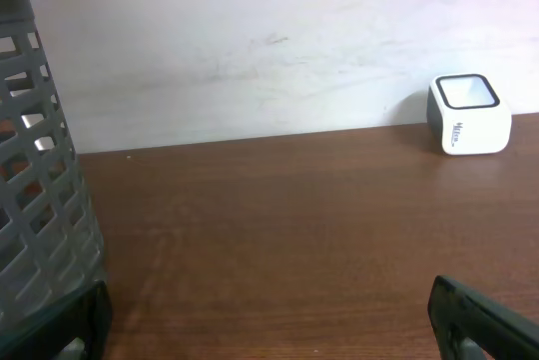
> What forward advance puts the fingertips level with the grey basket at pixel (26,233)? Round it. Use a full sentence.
The forward offset of the grey basket at pixel (26,233) from the gripper's fingertips along the gripper's axis is 5 inches.
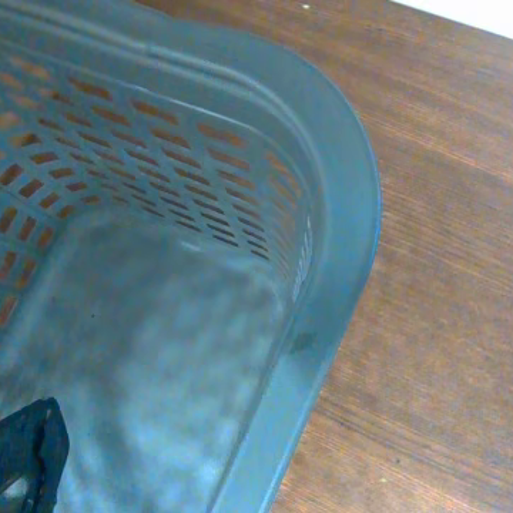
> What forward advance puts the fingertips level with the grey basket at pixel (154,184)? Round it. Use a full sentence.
The forward offset of the grey basket at pixel (154,184) from the gripper's fingertips along the gripper's axis is 10 inches.
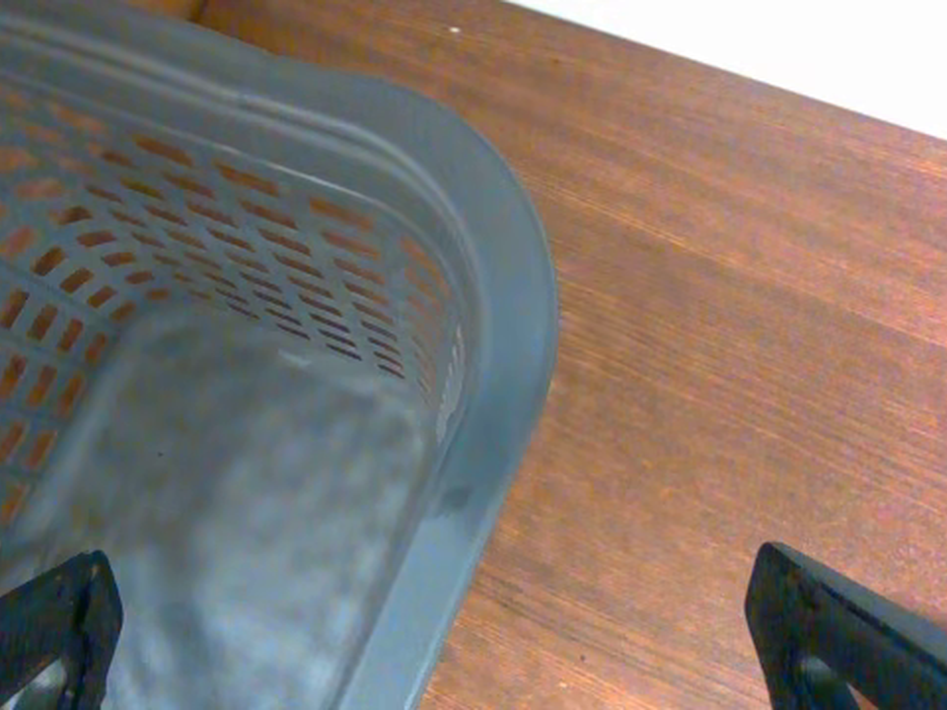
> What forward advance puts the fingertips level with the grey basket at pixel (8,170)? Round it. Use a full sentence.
The forward offset of the grey basket at pixel (8,170) from the gripper's fingertips along the gripper's axis is 9 inches.
